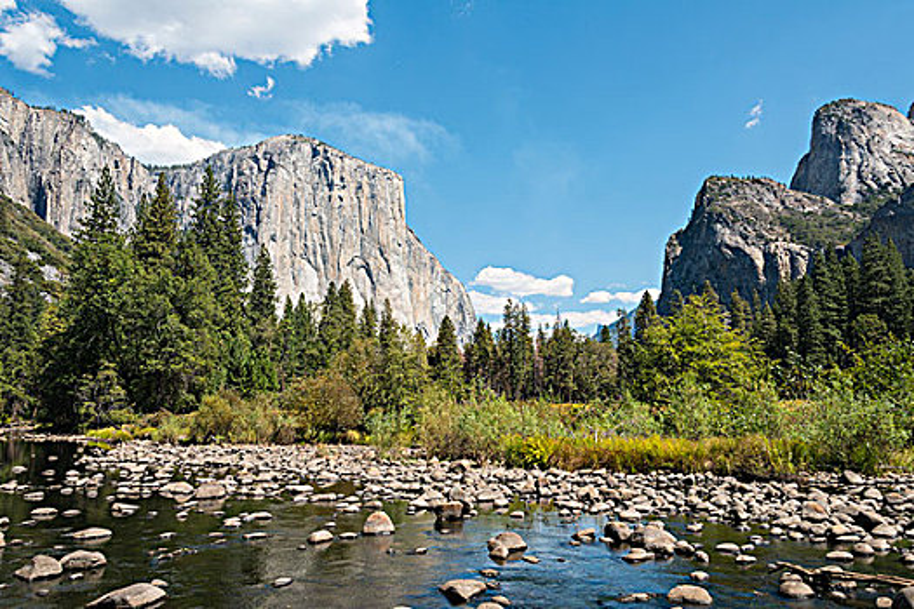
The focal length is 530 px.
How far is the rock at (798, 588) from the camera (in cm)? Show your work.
Edges: (778, 591), (814, 591)
True size ≈ 37.1 cm
Apparent size = 814 − 778 = 36 px
Distance = focal length × true size ÷ apparent size = 530 × 37.1 ÷ 36 = 546.2 cm
